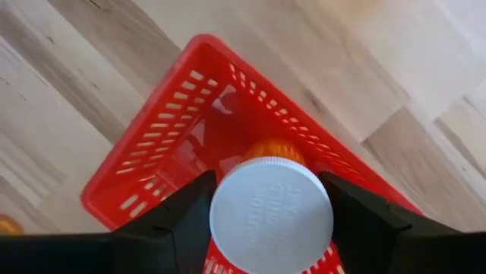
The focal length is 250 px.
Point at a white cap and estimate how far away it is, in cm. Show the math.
Pixel: (222, 215)
Edge pixels: (222, 253), (318, 179)
Apparent size = sqrt((318 - 222)^2 + (253 - 179)^2) = 121 px
Actual size: about 4.2 cm
Depth = focal length * actual size / apparent size = 250 * 4.2 / 121 = 8.7 cm
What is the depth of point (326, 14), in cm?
15.9
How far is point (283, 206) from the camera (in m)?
0.082
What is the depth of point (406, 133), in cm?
16.7
